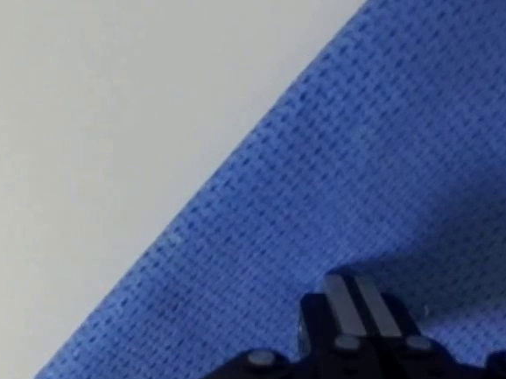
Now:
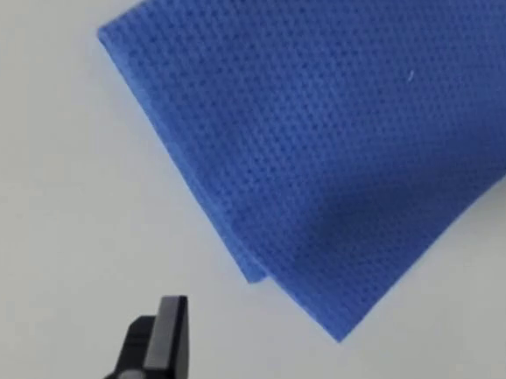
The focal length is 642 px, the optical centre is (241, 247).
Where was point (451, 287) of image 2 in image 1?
out of view
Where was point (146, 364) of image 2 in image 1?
on the gripper
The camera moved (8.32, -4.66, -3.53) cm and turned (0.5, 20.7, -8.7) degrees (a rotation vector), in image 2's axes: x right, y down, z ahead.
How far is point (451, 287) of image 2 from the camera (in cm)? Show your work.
Same point in image 1: out of view, so can't triangulate
Estimated depth: about 28.3 cm
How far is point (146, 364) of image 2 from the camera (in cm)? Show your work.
Same point in image 1: it moves with the camera, so can't triangulate
Estimated depth: about 12.3 cm
